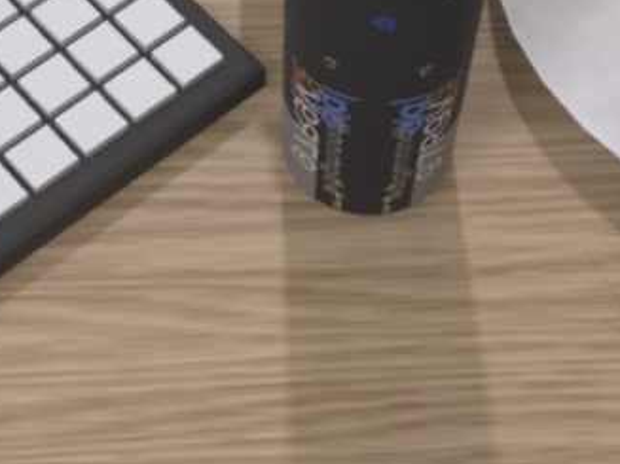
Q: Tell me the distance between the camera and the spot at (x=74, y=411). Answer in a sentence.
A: In this image, the depth of the spot at (x=74, y=411) is roughly 43.5 cm.
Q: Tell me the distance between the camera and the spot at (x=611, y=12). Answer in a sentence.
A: The camera is separated from the spot at (x=611, y=12) by 49.7 cm.
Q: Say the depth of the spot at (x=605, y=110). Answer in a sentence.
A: In camera coordinates, the spot at (x=605, y=110) has a depth of 46.9 cm.
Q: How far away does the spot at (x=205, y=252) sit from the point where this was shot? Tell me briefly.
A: The scene depth at the spot at (x=205, y=252) is 46.0 cm.
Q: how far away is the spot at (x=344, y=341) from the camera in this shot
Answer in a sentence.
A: The distance from the camera to the spot at (x=344, y=341) comes out to 44.8 cm.
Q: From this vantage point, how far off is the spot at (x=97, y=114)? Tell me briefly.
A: The scene depth at the spot at (x=97, y=114) is 46.3 cm.
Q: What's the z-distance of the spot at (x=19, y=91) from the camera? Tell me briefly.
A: The spot at (x=19, y=91) is at a depth of 46.9 cm.
